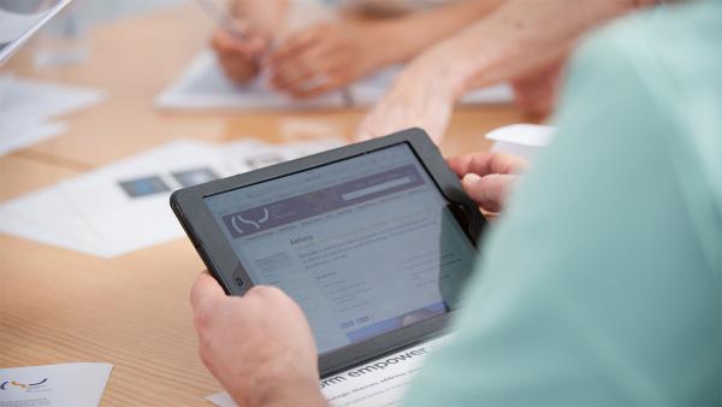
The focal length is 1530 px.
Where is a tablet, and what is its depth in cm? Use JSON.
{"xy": [344, 242], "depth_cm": 117.5}
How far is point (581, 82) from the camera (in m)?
0.832
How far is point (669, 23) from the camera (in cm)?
82.8
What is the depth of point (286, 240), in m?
1.167
